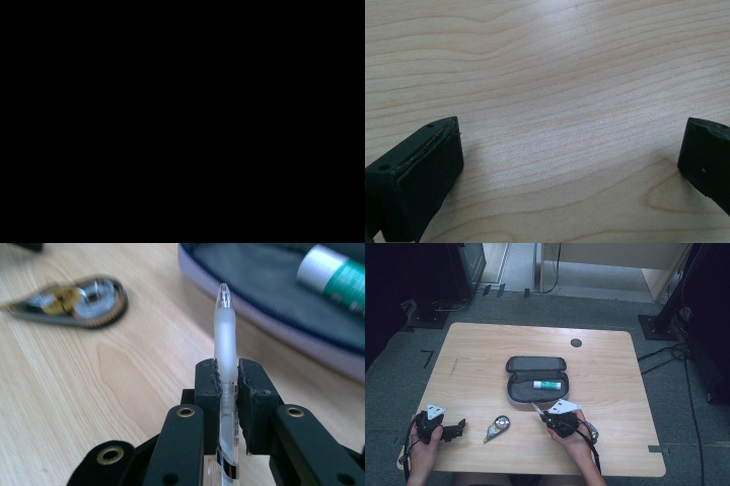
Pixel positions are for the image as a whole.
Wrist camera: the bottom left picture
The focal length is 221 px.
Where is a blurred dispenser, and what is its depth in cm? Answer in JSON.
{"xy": [75, 300], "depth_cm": 17.0}
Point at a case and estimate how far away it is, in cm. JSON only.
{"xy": [299, 309], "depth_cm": 16.2}
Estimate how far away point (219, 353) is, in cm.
10.1
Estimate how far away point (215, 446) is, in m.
0.079
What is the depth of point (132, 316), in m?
0.179
